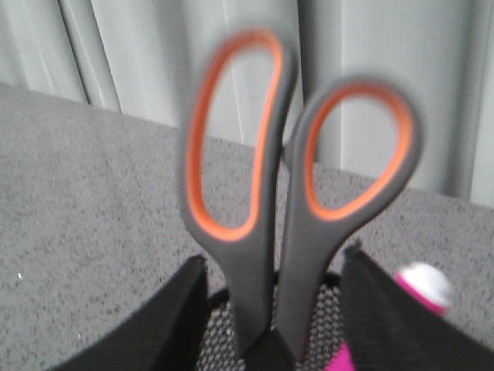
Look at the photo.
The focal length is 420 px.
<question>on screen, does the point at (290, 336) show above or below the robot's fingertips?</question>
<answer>The point at (290, 336) appears below the robot's fingertips in the image.</answer>
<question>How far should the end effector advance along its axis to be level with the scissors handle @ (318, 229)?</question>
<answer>2.3cm ahead.</answer>
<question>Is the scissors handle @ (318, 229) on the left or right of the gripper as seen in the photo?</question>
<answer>Confirmed: right.</answer>
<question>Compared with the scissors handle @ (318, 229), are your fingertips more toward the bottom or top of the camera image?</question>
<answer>The fingertips are closer to the bottom edge than the scissors handle @ (318, 229).</answer>
